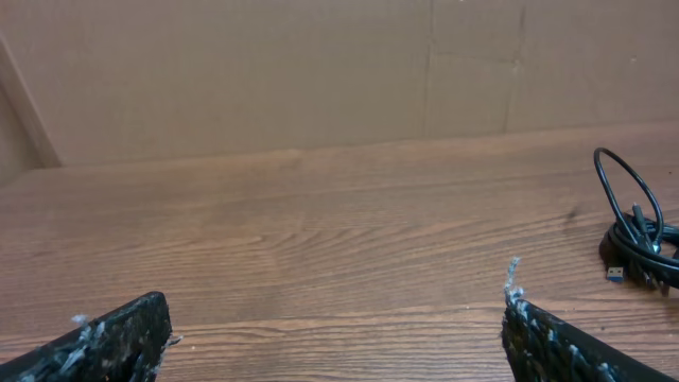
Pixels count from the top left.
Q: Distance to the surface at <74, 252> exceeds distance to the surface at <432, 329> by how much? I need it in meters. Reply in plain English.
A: The surface at <74, 252> sits 0.124 metres further back.
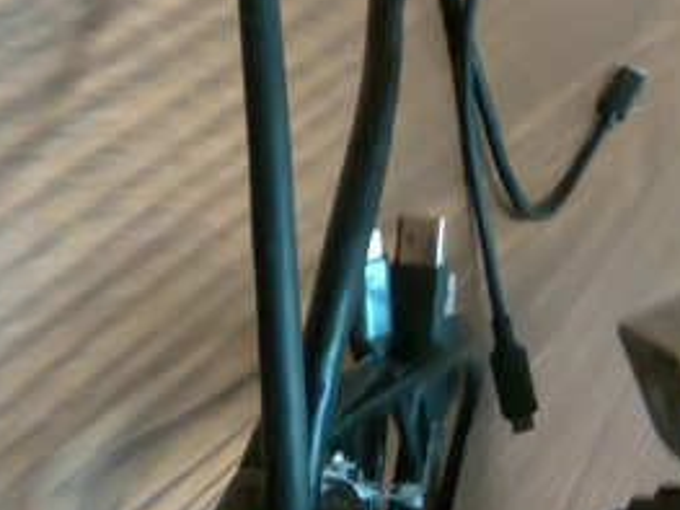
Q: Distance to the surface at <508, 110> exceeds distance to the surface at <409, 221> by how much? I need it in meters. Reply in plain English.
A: The surface at <508, 110> sits 0.045 metres further back.
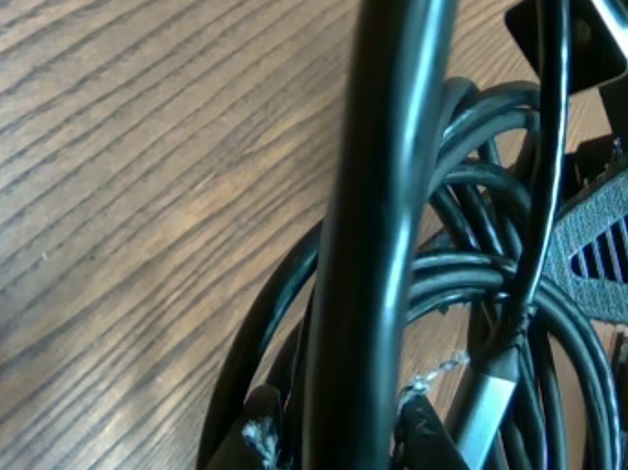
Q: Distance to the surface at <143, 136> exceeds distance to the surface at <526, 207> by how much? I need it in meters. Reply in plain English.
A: The surface at <143, 136> sits 0.092 metres further back.
